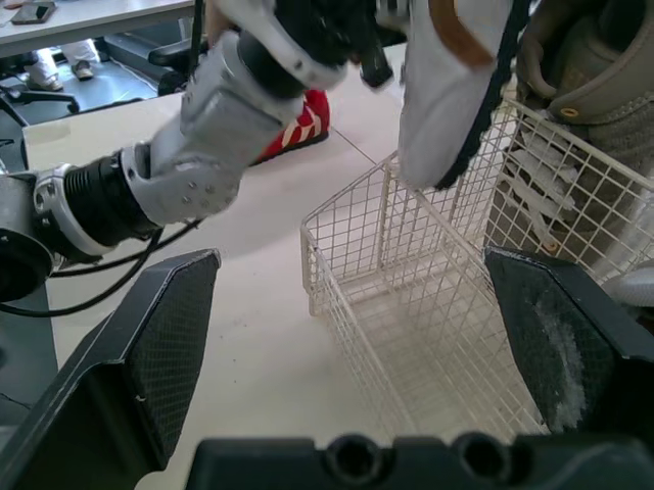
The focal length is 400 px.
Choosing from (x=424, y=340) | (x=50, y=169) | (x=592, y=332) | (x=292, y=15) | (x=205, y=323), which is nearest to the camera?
(x=592, y=332)

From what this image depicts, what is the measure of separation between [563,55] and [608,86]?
36mm

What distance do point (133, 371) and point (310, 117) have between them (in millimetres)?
500

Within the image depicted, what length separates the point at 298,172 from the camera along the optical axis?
0.521m

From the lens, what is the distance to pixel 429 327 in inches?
13.89

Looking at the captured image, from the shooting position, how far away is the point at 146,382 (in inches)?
2.52

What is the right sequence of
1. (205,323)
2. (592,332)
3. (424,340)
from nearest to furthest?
(592,332)
(205,323)
(424,340)

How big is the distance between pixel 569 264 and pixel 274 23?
160 millimetres

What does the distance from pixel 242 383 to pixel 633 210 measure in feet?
0.925

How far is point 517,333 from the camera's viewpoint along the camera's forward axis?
8.5cm

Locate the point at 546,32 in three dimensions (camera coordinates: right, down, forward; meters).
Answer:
(0.115, -0.114, 0.209)

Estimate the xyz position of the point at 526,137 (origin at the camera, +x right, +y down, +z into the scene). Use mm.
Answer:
(119, -66, 239)

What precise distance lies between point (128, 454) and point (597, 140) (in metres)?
0.239

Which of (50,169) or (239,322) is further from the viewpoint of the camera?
(239,322)

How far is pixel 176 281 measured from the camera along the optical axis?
3.01 inches

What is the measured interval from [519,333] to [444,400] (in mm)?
248

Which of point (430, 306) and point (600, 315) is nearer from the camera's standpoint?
point (600, 315)

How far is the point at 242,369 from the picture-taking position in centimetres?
32.3

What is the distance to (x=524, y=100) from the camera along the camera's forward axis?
0.232 meters

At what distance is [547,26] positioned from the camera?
207 mm

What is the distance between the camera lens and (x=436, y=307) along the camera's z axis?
0.367 meters

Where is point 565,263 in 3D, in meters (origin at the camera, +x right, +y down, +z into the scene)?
(0.045, 0.003, 0.076)
